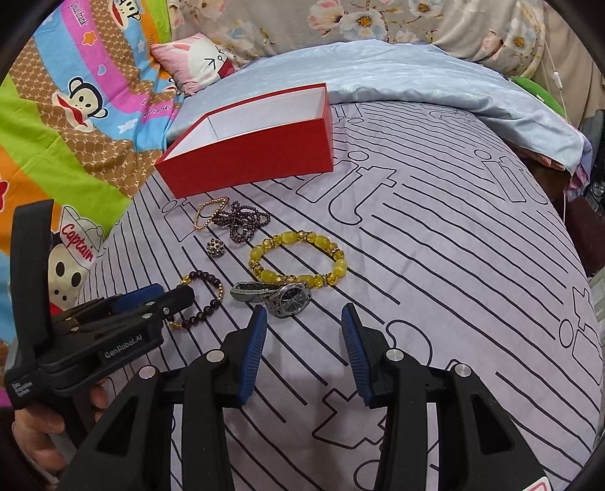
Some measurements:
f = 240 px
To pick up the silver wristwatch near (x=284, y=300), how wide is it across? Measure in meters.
Looks like 0.023 m.

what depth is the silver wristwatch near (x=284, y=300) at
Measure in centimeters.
That's 16.1 cm.

